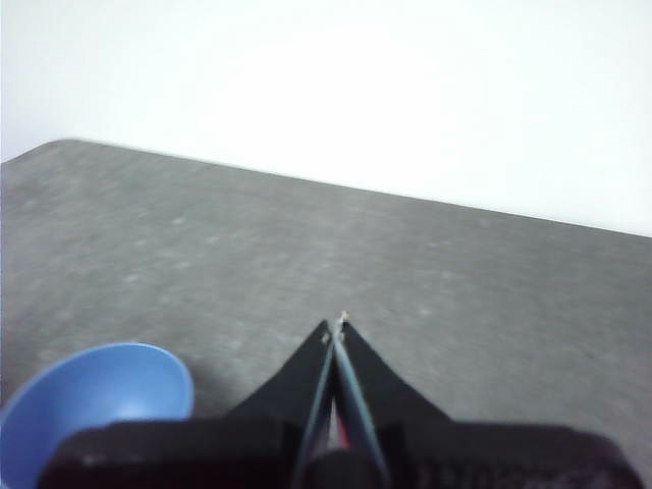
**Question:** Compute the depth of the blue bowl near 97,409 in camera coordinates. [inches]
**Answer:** 16.6 in.

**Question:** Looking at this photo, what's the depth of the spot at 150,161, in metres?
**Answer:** 0.883 m.

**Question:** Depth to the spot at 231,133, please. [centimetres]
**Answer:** 84.1 cm.

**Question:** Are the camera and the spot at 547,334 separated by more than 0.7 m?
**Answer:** Nope.

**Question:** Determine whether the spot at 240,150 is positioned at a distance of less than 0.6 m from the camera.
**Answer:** Nope.

